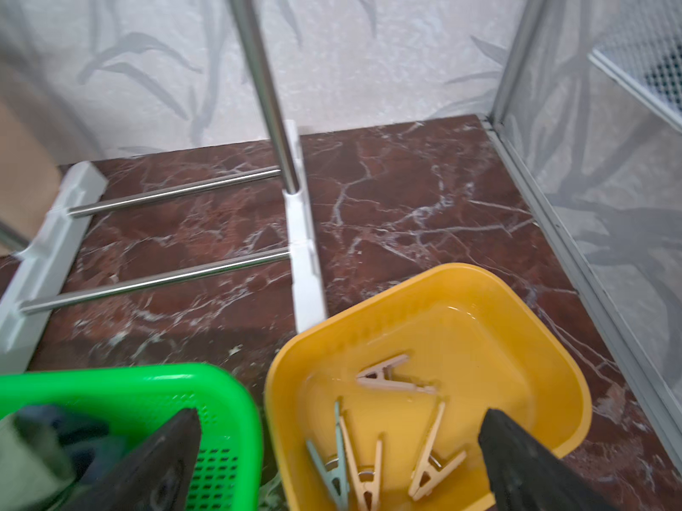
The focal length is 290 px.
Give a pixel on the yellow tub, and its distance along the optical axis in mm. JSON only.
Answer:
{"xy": [448, 283], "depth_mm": 306}

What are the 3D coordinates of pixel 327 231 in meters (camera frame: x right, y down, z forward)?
(-0.021, -0.033, 0.422)

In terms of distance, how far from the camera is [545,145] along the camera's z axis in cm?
47.2

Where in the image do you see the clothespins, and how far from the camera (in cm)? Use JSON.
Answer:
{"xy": [383, 383], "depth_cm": 28.4}

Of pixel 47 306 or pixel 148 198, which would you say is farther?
pixel 148 198

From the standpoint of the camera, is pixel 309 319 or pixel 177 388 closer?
pixel 177 388

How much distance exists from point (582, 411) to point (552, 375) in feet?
0.114

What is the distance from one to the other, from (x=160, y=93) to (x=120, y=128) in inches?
4.75

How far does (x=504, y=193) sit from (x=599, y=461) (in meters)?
0.313

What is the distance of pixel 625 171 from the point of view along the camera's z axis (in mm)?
345

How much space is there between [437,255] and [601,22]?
1.091ft

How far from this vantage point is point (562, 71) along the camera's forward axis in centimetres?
42.8

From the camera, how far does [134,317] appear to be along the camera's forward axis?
0.369 metres

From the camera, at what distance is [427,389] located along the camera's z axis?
0.279 m

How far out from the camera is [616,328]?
34.9 centimetres

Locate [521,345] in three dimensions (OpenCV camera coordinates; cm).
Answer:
(17.0, 8.0, 27.3)

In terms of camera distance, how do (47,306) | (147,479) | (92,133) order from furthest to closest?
1. (92,133)
2. (47,306)
3. (147,479)

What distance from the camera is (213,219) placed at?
456 millimetres

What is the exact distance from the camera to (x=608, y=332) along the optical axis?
343 millimetres
